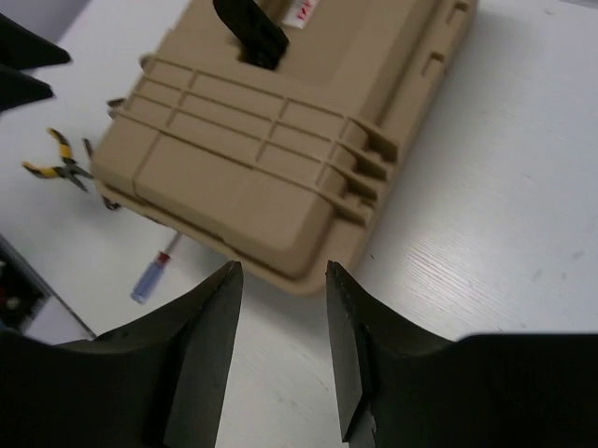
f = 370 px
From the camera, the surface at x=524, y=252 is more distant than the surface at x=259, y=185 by 14.2 centimeters.
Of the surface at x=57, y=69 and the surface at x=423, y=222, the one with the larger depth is the surface at x=57, y=69.
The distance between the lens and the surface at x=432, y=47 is 27.2 centimeters.
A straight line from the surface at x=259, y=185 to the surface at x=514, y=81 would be 38.1 centimeters long.
